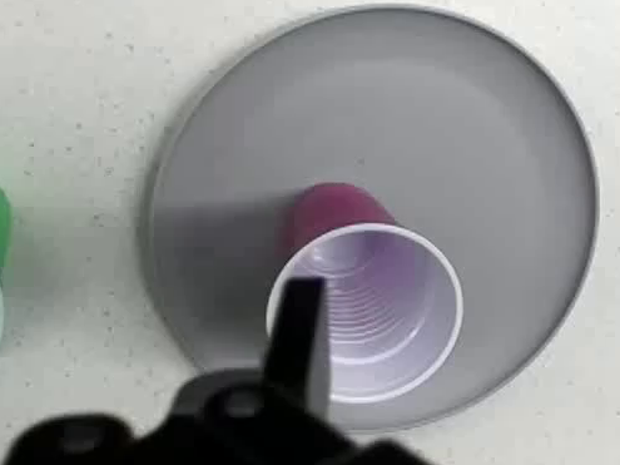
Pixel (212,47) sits 0.49 m from the camera.
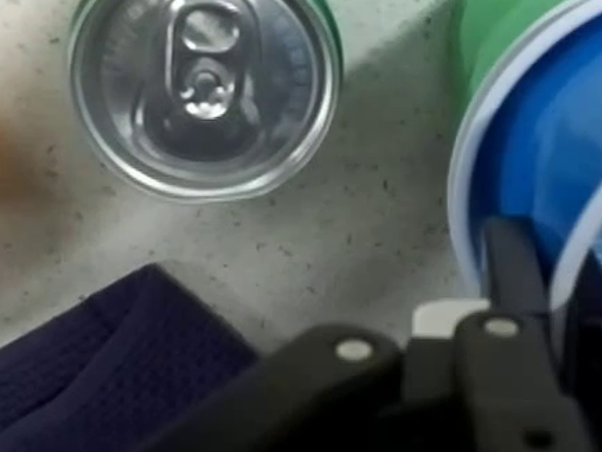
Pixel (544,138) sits 0.17 m from the camera.
